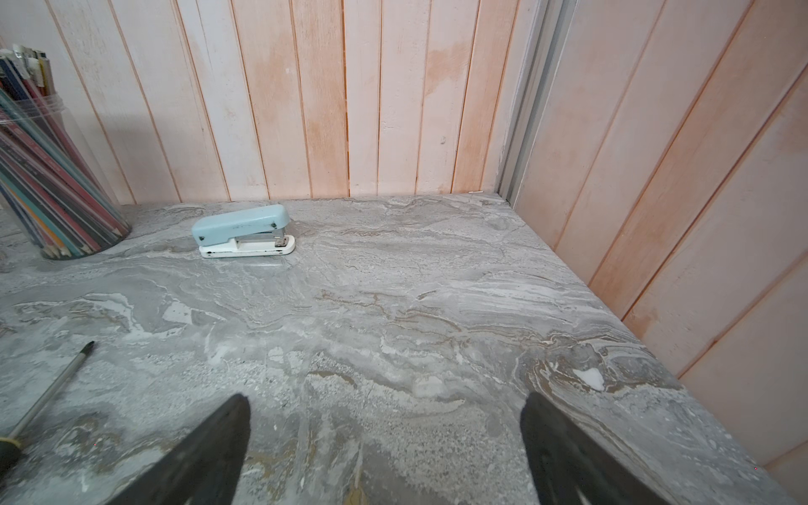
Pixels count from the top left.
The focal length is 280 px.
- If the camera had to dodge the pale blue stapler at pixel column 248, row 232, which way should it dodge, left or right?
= right
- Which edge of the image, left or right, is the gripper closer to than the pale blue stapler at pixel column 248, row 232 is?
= right
